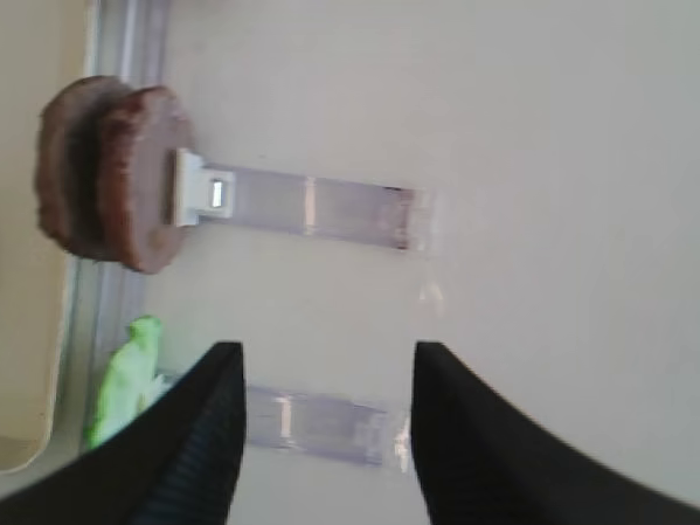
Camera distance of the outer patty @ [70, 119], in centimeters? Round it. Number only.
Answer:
24
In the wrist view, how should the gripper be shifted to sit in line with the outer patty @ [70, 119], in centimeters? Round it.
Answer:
left by 11 / up by 4
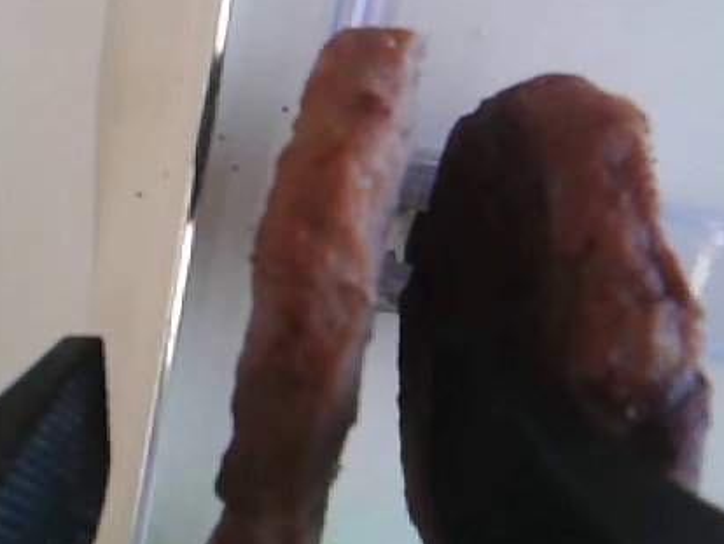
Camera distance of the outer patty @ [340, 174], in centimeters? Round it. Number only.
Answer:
10
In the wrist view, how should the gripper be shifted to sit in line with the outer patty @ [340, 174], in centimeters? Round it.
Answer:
right by 1 / up by 4
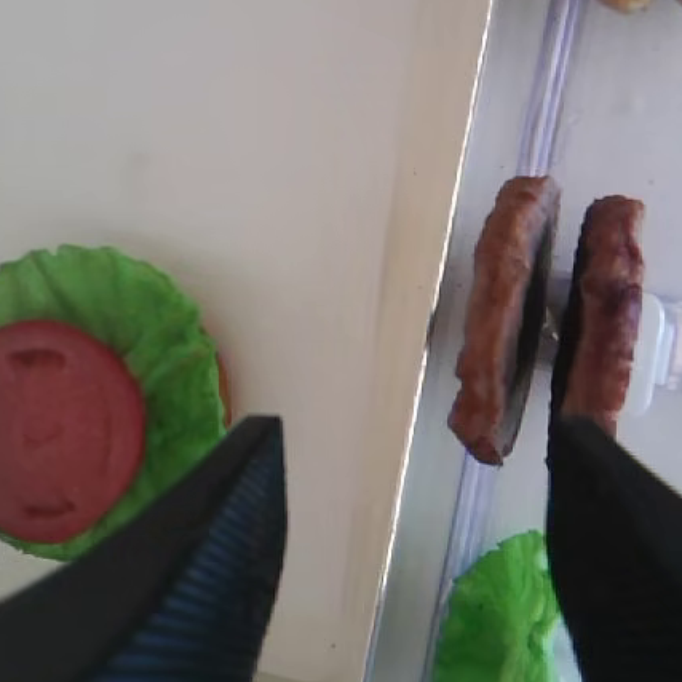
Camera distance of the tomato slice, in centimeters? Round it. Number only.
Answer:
29
